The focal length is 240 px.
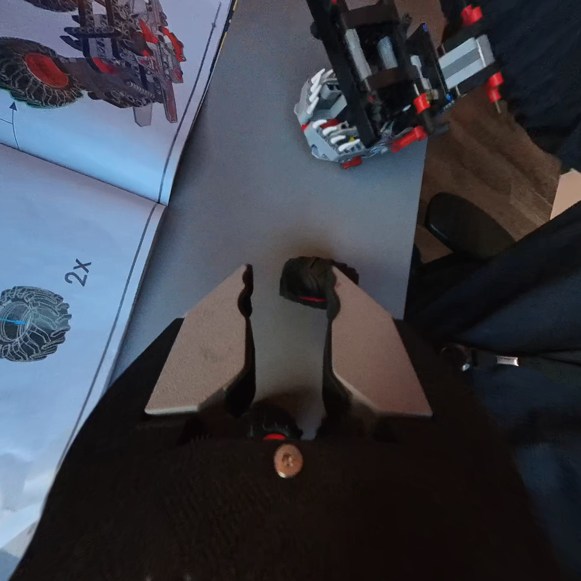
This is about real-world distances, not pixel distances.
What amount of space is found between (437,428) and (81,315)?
17.2 centimetres

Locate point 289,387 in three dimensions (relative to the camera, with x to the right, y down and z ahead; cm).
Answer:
(-0.1, 7.8, 19.6)

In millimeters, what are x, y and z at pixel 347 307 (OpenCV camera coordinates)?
(23, 7, 98)

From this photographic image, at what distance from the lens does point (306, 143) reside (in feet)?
0.718

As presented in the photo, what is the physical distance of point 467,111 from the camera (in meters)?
1.543

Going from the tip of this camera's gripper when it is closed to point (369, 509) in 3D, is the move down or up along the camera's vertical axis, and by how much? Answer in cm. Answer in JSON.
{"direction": "down", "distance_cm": 5.4}

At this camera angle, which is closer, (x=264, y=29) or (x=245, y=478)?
(x=245, y=478)

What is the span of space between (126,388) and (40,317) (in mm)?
108

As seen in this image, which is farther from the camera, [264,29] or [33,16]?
[264,29]

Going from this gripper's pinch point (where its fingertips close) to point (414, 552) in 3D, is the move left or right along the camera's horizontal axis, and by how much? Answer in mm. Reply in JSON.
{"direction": "right", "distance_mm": 20}

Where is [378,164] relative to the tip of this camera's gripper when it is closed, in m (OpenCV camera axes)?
(0.091, -0.116, 0.101)

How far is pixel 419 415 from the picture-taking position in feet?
0.203

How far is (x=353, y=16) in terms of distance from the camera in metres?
0.126

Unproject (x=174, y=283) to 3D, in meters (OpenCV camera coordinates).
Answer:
(-0.079, -0.004, 0.167)

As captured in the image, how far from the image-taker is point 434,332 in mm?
315

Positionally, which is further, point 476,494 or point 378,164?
point 378,164

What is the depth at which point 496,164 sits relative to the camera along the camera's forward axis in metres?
1.647

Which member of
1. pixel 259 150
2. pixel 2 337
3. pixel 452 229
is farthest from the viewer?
pixel 452 229

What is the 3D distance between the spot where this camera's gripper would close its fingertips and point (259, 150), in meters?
0.114

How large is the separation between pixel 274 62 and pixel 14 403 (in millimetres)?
297

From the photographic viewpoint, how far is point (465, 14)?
0.614ft

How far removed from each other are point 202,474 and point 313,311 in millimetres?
167

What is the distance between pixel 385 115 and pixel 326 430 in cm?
22.9

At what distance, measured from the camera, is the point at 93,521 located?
0.042 meters

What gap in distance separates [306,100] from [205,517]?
217 millimetres

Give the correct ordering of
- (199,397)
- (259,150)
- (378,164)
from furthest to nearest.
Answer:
(378,164)
(259,150)
(199,397)

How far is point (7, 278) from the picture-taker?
0.407 feet
